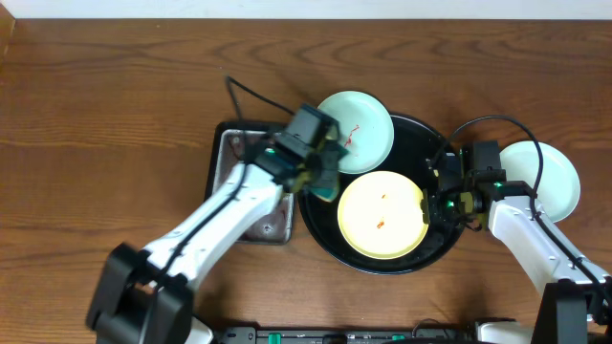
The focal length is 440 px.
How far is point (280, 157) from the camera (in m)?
0.570
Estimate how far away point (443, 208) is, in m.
0.782
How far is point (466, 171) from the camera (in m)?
0.719
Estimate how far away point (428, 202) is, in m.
0.787
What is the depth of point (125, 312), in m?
0.452
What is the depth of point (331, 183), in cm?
72.1
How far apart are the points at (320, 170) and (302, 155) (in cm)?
10.0
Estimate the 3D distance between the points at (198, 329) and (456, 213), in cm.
45.9
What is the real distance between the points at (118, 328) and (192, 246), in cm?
11.0
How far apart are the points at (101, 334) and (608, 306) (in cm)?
53.1
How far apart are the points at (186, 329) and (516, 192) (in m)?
0.471
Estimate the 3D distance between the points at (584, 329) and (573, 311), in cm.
2.1
